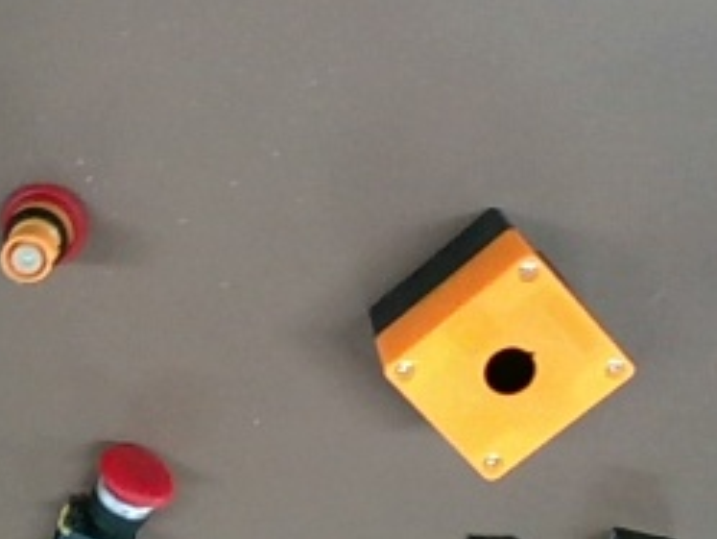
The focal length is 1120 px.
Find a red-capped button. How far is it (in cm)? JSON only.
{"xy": [133, 474], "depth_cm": 51.9}
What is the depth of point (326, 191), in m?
0.501
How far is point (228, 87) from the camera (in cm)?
48.7
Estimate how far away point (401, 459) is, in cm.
54.0
